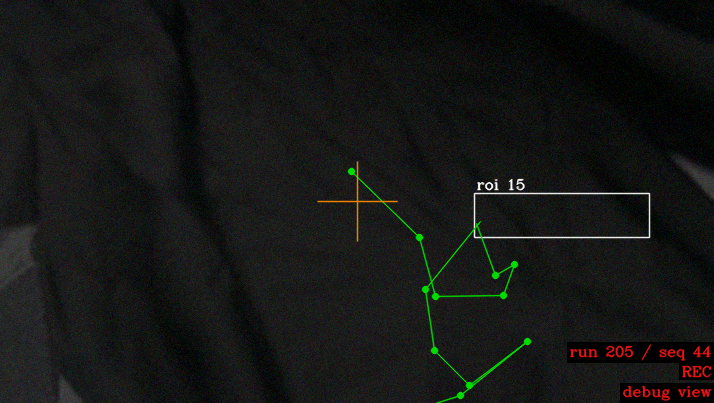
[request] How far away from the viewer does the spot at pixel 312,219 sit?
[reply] 20.8 cm
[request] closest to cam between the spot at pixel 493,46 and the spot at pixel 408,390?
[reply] the spot at pixel 408,390
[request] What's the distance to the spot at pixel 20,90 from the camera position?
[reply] 21.9 cm
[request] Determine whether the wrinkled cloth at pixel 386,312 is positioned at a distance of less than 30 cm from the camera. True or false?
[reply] true
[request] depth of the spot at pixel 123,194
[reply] 19.6 cm
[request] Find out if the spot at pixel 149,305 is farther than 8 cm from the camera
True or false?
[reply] true
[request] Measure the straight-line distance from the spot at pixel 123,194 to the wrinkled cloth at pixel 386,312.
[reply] 7.0 cm
